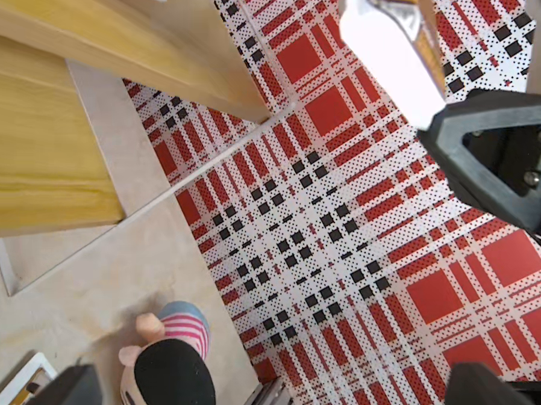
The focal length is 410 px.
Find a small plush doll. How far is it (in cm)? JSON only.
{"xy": [167, 386], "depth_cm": 44.7}
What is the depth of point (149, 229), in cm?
68.1
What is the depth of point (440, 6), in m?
0.71
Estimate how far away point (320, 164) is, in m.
0.77
